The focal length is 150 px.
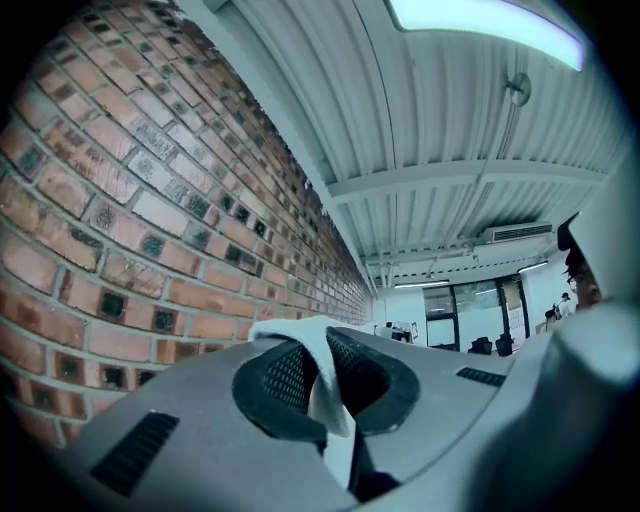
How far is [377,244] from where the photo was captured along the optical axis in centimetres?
236.5

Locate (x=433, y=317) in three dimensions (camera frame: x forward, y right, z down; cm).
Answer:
(331.1, 306.9, 171.7)

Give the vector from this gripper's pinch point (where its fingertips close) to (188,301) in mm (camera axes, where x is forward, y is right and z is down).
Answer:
(127, -267, 41)

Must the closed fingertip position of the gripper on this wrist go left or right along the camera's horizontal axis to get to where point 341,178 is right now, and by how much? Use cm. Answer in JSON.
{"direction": "right", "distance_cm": 20.5}

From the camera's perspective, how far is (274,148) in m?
0.555

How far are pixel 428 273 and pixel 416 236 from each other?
1191mm

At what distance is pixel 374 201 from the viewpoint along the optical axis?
5.118 ft

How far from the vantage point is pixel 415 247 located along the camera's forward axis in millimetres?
2286

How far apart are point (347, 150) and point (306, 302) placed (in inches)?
46.73

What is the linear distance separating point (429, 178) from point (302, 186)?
106.6 cm

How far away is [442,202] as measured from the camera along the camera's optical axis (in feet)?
4.654

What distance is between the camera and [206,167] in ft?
0.943

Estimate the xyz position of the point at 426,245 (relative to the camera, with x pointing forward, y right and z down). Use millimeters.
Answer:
(2211, 1790, -138)

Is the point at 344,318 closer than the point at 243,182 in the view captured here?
No

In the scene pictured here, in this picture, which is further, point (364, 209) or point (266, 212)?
point (364, 209)

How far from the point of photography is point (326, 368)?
0.282 feet

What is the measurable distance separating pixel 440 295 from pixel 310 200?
14.829 feet

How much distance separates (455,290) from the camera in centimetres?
330.2

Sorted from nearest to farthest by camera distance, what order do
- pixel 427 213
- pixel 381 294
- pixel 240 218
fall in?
pixel 240 218 → pixel 427 213 → pixel 381 294

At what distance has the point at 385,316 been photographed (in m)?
3.552

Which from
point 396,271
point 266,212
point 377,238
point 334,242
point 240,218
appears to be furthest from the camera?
point 396,271

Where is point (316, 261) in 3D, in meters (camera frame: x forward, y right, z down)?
(0.819, -0.015, 0.042)

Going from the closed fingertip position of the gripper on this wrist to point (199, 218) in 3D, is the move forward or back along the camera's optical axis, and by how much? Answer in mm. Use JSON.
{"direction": "forward", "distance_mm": 166}

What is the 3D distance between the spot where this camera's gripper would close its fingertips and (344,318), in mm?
1247

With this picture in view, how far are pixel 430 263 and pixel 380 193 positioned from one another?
8.321 ft

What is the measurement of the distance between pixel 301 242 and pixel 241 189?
359 mm
